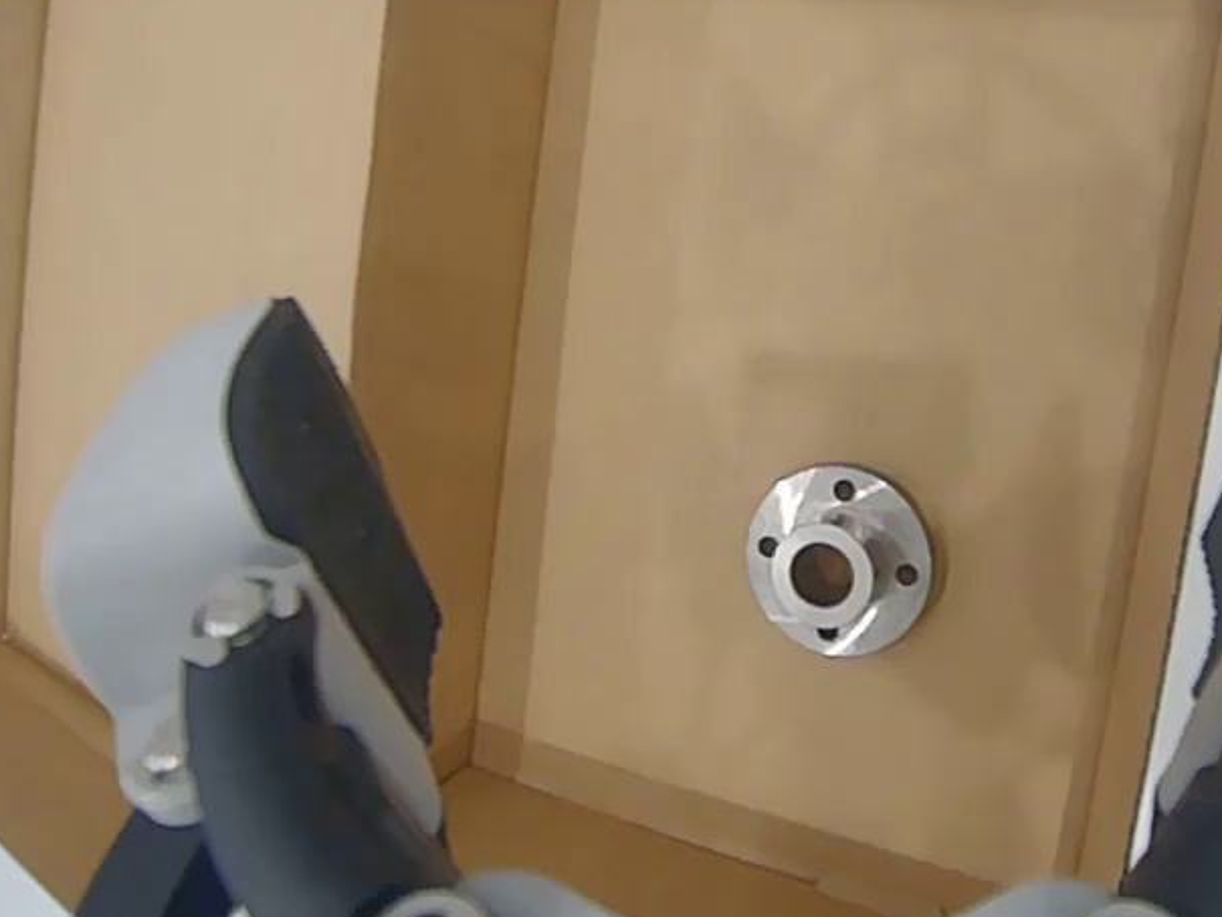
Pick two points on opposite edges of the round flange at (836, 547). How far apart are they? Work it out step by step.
Real size ≈ 5.5 cm
Edge pixels: (816, 465), (863, 653)
Size in the image = √((863 - 816)² + (653 - 465)²) = 194 px
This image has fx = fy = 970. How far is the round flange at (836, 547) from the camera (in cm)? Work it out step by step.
Depth = focal length × real size / size in the image = 970 × 5.5 / 194 = 27.5 cm
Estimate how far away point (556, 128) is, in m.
0.309
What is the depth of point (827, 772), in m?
0.287
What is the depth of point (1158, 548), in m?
0.236
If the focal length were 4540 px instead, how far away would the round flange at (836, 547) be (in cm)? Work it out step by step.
Depth = focal length × real size / size in the image = 4540 × 5.5 / 194 = 128.7 cm
